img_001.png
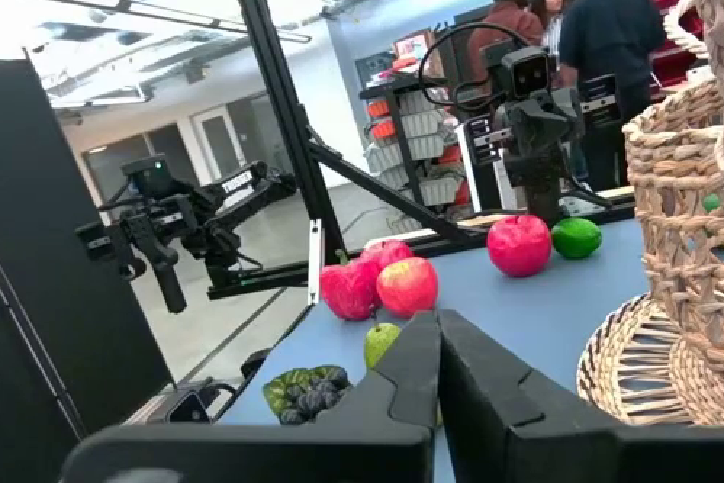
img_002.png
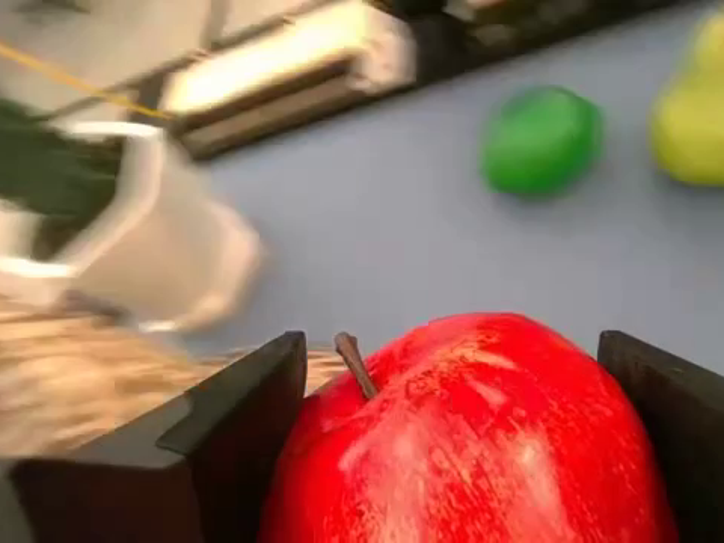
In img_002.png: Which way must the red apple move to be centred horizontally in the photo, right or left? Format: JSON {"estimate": "left"}
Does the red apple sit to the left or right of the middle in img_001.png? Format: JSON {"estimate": "right"}
